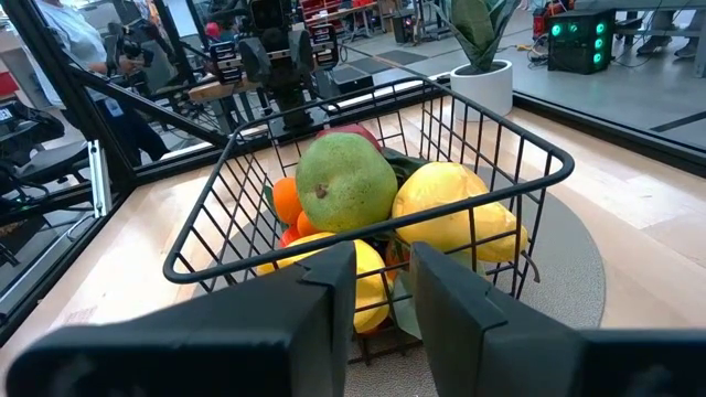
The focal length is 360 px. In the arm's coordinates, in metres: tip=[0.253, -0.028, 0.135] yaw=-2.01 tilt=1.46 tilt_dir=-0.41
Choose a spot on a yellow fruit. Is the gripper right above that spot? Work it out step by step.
Yellow fruit: at (442, 183)
Going straight down, the gripper lands: below the image
Offset right in the image ~ 0.042 m
Offset up in the image ~ 0.136 m
Image right, in the arm's axes = (cos(yaw), sin(yaw)) = (cos(-2.01), sin(-2.01)) = (-0.425, -0.905)
Image up, in the arm's axes = (-sin(yaw), cos(yaw)) = (0.905, -0.425)
Move = offset right * image right + offset up * image up = 0.042 * (-0.425, -0.905) + 0.136 * (0.905, -0.425) = (0.105, -0.096) m
New position = tip + move = (0.253, -0.028) + (0.105, -0.096) = (0.358, -0.124) m
Length of the move = sqrt(0.105**2 + (-0.096)**2) = 0.142 m
Lined up (within 0.02 m)? 0.142 >= 0.02, so no
